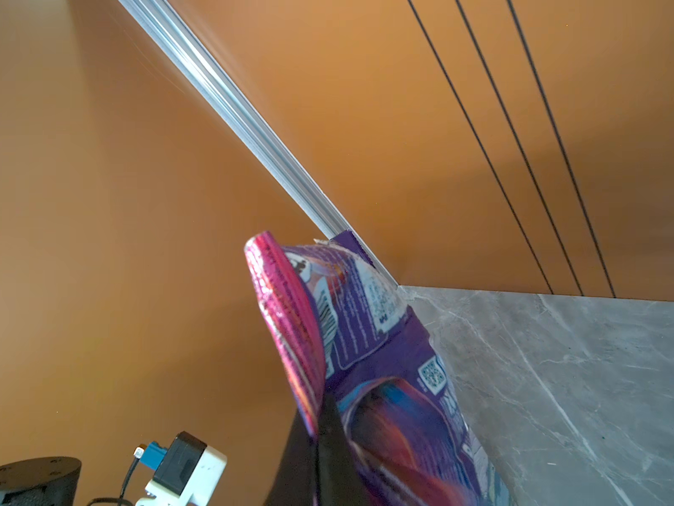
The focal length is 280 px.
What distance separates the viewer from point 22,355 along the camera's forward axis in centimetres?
34.3

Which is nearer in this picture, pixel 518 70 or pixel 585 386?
pixel 518 70

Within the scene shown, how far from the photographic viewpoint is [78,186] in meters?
0.383

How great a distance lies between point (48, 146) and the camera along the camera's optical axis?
1.194 feet

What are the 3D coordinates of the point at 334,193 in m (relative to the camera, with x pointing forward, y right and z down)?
(0.598, -0.007, -0.118)

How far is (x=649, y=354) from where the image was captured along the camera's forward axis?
39.0cm

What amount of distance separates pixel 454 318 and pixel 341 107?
0.435 m

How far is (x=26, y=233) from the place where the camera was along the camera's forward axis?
34.8cm

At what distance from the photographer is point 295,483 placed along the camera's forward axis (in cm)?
6.1

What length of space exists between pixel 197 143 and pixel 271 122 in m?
0.139

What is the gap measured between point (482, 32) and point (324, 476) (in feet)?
1.190

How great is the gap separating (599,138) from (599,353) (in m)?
0.279

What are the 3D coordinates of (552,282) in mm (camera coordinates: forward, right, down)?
(490, 348, 44)

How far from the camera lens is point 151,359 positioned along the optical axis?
1.421 feet

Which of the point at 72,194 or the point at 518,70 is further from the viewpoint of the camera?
the point at 72,194

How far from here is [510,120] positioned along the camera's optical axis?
13.18 inches

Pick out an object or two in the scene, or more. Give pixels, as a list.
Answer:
- purple snack packet (358, 342)
